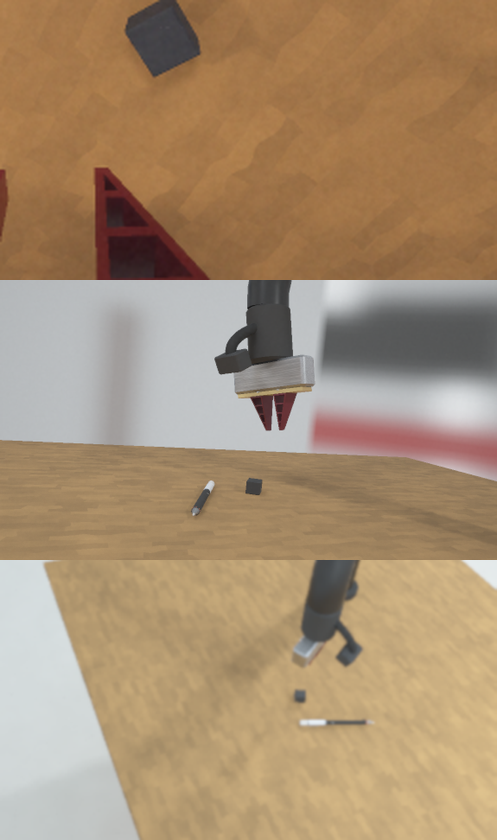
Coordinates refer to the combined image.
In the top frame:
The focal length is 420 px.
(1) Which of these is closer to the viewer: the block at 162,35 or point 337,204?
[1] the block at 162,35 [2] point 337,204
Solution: [1] the block at 162,35
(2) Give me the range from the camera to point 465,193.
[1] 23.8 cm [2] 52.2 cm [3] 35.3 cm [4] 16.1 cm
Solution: [1] 23.8 cm
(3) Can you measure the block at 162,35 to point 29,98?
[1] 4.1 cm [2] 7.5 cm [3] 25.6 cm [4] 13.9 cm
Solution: [2] 7.5 cm
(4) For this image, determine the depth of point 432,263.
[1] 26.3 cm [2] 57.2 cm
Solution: [1] 26.3 cm
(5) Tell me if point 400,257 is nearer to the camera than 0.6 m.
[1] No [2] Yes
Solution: [2] Yes
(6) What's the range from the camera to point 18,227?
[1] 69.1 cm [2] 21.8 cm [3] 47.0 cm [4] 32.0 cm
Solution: [2] 21.8 cm
